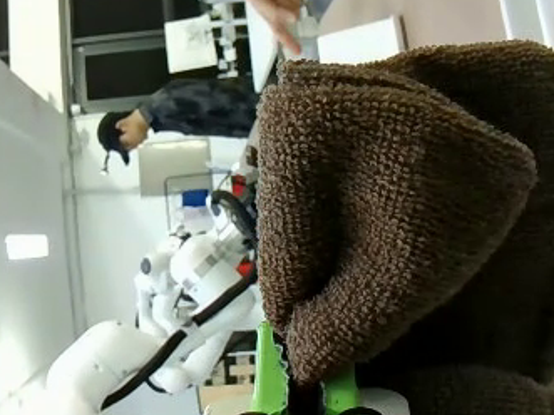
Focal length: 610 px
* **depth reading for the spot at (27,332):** 420 centimetres.
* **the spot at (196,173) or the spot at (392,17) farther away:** The spot at (196,173).
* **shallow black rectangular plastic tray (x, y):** No shallow black rectangular plastic tray visible.
